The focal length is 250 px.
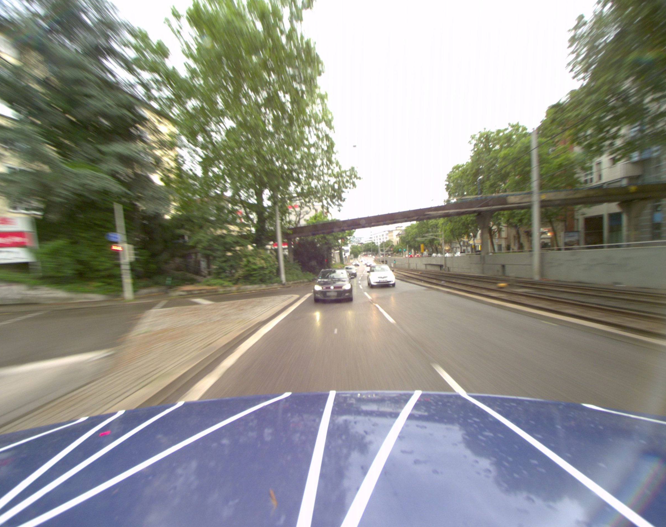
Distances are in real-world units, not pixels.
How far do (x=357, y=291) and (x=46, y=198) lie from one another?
16675 mm

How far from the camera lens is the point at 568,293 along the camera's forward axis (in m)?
11.7

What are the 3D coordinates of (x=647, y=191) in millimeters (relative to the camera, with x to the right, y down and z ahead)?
(25374, -5822, 20388)

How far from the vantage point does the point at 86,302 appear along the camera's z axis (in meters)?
13.2

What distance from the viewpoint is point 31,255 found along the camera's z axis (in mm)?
12311

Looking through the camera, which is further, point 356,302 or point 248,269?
point 248,269

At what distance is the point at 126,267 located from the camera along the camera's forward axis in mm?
15240

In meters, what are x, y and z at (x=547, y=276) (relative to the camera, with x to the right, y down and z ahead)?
(13.73, 0.81, 16.17)

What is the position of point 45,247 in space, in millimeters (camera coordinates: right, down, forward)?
(-13982, -747, 12317)

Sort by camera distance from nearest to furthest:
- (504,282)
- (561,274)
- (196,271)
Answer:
(561,274) < (504,282) < (196,271)

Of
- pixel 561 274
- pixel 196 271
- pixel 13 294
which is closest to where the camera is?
pixel 13 294

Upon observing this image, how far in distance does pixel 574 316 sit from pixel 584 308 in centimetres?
138

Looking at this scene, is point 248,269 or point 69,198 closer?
point 69,198

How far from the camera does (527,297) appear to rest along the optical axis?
1096 cm

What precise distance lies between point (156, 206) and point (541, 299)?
1973 cm

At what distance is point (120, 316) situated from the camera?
961 centimetres

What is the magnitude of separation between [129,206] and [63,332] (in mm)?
11176

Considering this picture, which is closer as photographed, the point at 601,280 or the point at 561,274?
the point at 601,280

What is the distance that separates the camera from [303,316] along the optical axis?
8.35 metres

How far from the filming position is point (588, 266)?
1323 cm

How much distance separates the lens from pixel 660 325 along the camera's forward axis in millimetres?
6102

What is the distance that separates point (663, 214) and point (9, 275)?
163 ft

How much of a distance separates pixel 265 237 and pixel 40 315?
1360 cm
